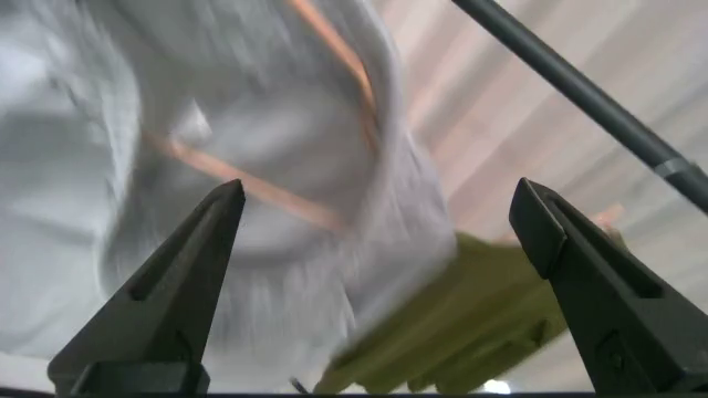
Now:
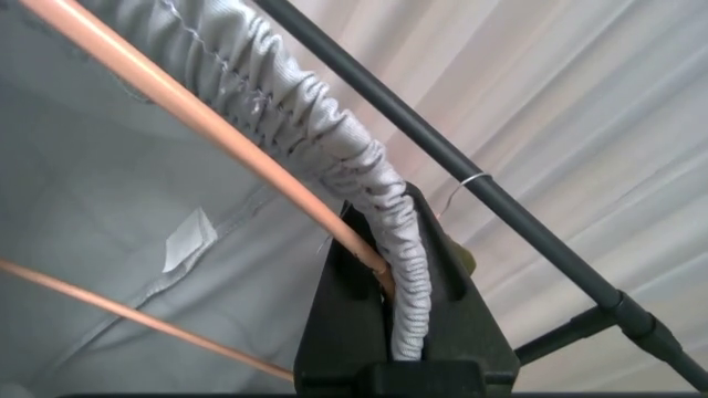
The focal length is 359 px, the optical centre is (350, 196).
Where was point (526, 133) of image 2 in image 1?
[689, 126]
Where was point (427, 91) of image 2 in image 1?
hidden
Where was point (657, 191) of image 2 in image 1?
out of view
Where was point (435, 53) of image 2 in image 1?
[577, 38]
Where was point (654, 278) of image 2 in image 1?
out of view
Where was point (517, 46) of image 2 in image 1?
[689, 24]
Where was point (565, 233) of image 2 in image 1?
out of view
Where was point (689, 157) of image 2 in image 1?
out of view
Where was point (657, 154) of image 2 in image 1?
out of view
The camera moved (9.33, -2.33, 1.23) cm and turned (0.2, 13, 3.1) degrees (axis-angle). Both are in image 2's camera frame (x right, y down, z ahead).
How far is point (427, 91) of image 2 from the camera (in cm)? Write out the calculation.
Match in image 1: hidden, so can't triangulate
Depth by eye ≈ 95.0 cm
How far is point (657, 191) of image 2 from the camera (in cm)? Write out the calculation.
Match in image 1: out of view, so can't triangulate
Depth by eye ≈ 87.4 cm
